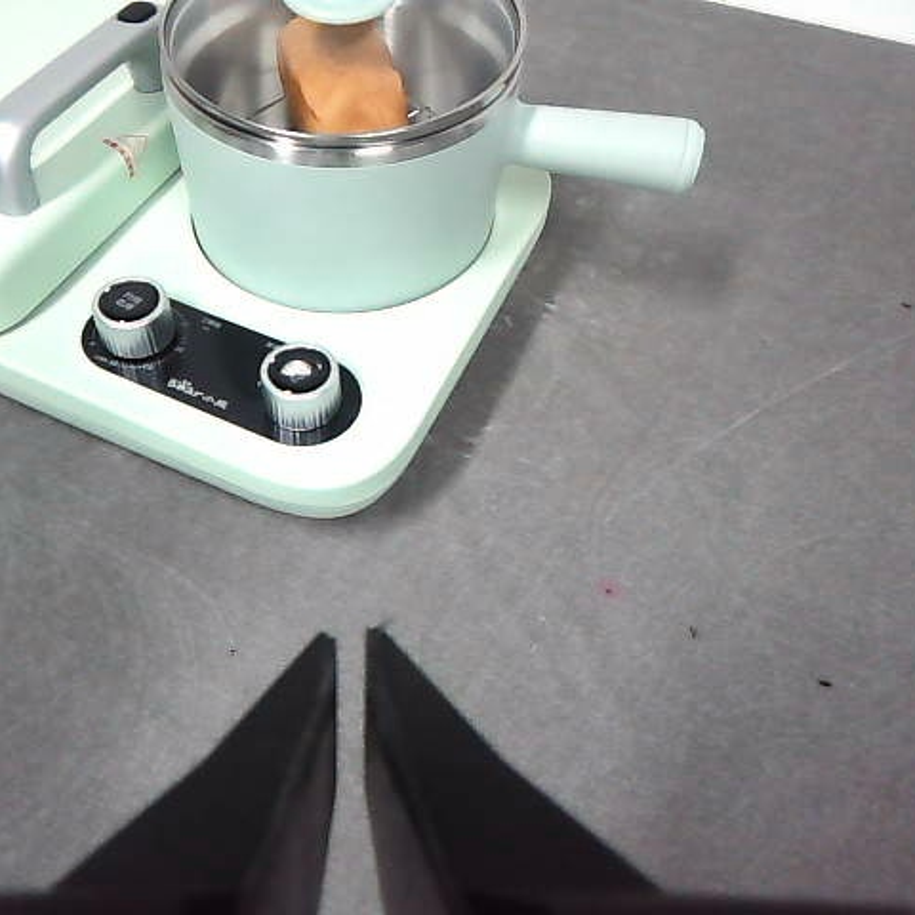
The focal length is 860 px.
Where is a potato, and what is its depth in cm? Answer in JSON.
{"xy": [340, 82], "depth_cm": 36.9}
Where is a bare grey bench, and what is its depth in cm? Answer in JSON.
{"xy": [715, 570], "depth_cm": 38.3}
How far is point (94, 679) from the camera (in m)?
0.354
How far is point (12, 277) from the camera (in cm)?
37.9
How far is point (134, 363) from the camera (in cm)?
37.9
